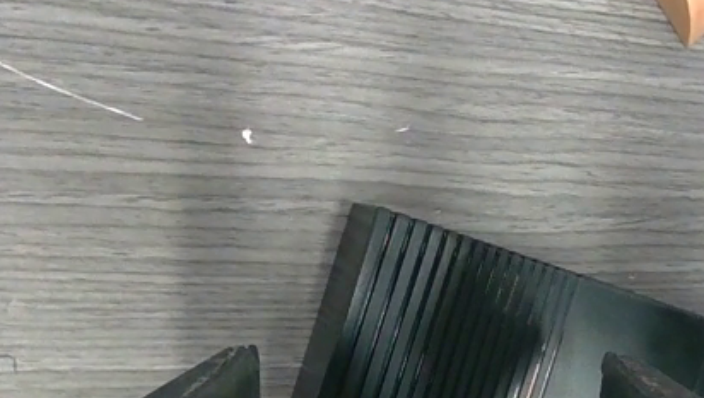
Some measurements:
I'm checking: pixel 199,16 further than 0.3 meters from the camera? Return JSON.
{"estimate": false}
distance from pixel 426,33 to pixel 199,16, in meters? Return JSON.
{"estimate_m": 0.053}
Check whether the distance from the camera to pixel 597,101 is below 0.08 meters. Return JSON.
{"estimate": false}
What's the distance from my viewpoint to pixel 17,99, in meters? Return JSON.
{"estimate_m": 0.168}
